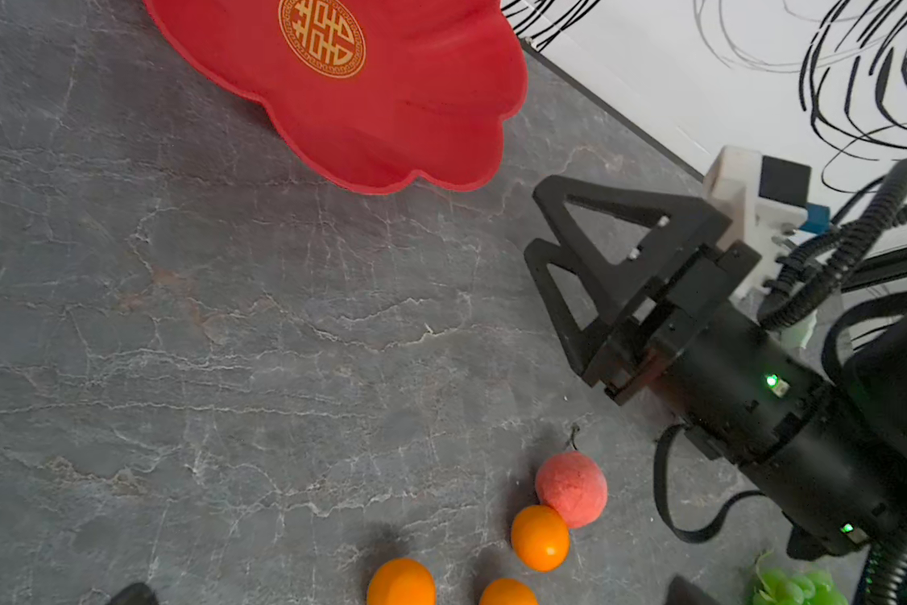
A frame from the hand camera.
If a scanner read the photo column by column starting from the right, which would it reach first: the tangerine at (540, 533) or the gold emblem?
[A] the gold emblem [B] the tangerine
B
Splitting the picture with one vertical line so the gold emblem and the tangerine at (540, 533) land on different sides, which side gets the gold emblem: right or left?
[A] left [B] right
A
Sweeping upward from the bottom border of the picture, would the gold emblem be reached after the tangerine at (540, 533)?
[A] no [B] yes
B
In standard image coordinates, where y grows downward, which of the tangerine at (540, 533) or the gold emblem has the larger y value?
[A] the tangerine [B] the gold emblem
A
